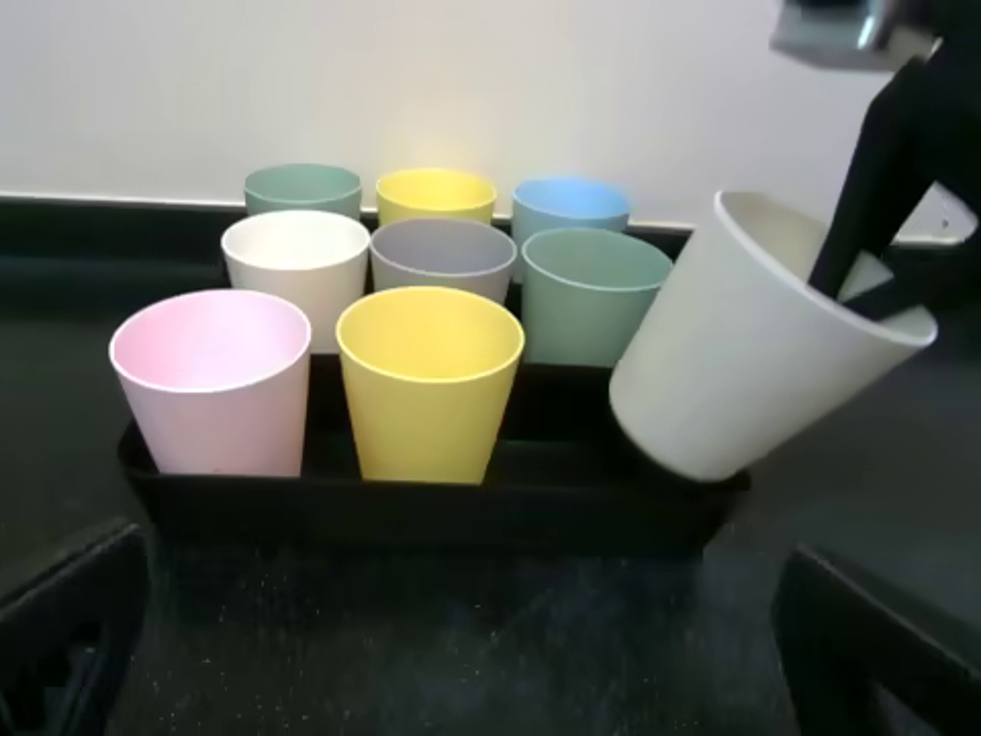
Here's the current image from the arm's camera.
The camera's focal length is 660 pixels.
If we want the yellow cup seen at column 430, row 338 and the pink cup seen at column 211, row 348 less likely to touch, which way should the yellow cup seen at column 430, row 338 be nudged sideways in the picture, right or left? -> right
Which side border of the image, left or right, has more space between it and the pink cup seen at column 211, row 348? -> right
